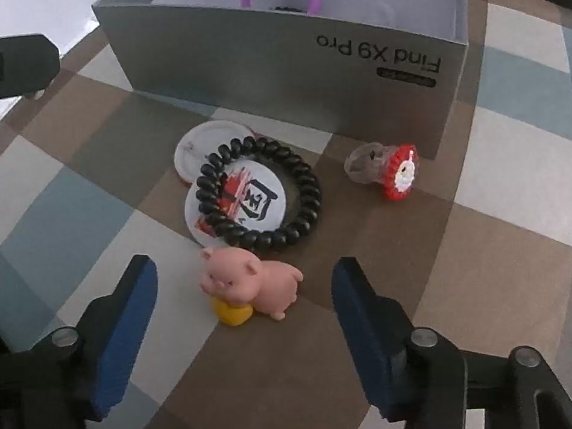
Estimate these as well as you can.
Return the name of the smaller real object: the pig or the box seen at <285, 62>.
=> pig
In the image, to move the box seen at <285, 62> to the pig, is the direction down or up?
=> down
